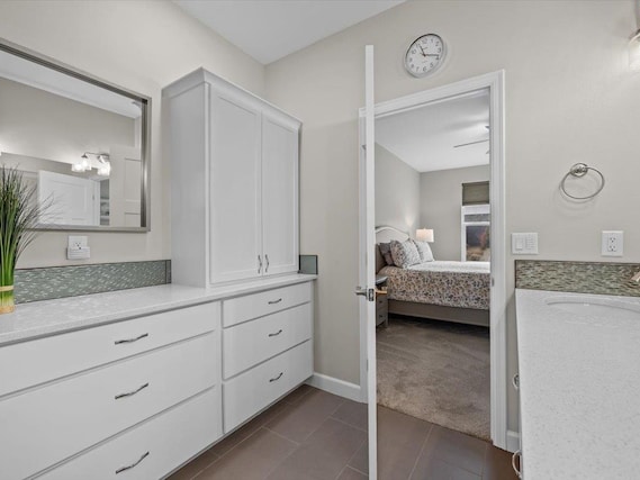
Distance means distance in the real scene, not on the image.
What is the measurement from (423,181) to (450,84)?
534 centimetres

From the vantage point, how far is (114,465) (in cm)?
126

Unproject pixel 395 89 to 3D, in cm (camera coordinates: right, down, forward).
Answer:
(54, -108, 213)

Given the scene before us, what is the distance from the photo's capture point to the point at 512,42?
1.71m

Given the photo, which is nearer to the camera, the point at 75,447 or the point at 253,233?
the point at 75,447

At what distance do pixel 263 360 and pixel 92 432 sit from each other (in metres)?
0.94

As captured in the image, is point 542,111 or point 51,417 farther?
point 542,111

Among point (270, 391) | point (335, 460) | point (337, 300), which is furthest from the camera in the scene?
point (337, 300)

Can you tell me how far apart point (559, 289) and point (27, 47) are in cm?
295

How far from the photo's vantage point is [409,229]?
6.40m

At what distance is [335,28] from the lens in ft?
7.69

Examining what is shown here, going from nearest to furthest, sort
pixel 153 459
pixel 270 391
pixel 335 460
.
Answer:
1. pixel 153 459
2. pixel 335 460
3. pixel 270 391

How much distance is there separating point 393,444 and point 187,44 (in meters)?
3.00

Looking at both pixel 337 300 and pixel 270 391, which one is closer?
pixel 270 391

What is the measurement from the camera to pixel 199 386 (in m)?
1.60

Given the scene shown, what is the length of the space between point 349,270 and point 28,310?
5.92 ft

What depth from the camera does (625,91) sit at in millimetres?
1438

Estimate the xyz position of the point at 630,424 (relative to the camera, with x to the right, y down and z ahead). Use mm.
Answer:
(515, 306, 488)

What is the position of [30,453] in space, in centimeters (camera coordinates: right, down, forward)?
(-100, 74, 105)

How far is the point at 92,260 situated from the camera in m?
1.67

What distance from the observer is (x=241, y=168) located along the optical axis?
2.04 metres

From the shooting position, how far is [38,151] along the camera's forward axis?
152cm

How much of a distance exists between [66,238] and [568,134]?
2703mm
